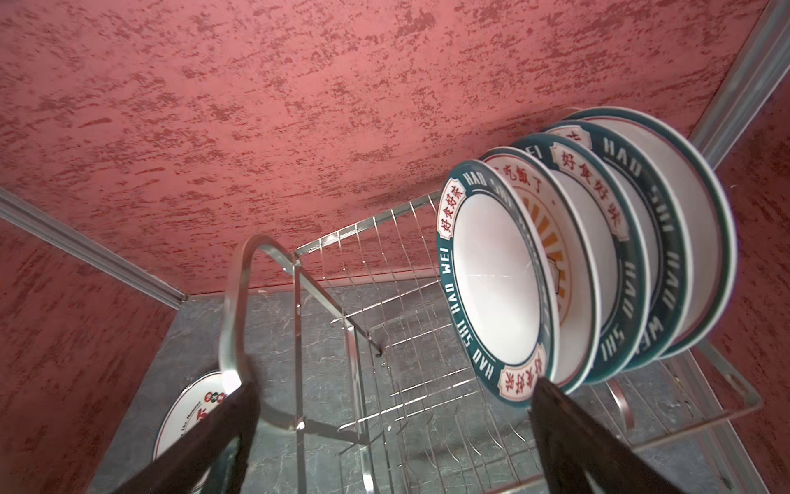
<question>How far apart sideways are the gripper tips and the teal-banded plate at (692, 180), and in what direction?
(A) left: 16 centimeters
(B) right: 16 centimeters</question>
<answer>B</answer>
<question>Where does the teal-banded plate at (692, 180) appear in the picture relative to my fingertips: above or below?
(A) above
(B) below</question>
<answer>A</answer>
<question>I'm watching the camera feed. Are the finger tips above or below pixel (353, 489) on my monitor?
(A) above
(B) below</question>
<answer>A</answer>
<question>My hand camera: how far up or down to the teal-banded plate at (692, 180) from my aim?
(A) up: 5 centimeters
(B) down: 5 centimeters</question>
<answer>A</answer>
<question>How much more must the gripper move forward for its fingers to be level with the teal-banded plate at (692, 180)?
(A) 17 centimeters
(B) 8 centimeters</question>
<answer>B</answer>
